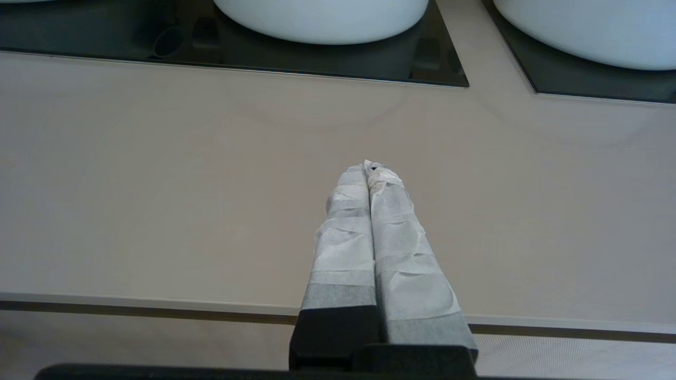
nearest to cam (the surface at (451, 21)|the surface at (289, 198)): The surface at (289, 198)
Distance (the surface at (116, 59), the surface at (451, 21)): 17.7 in
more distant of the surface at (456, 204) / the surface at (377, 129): The surface at (377, 129)
